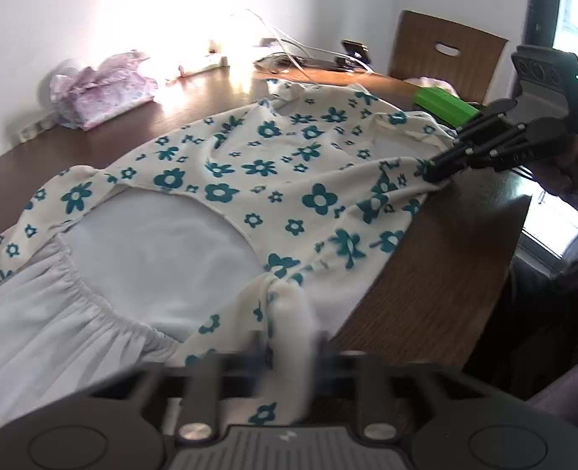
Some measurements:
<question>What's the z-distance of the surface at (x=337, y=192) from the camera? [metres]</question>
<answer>About 0.258 metres</answer>
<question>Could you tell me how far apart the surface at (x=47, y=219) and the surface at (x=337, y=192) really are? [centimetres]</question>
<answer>About 26.3 centimetres</answer>
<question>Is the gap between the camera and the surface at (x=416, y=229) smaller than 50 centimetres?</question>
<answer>Yes</answer>
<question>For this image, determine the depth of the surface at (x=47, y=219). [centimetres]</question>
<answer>About 22.5 centimetres</answer>
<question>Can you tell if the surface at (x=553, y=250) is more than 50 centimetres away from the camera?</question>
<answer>Yes</answer>
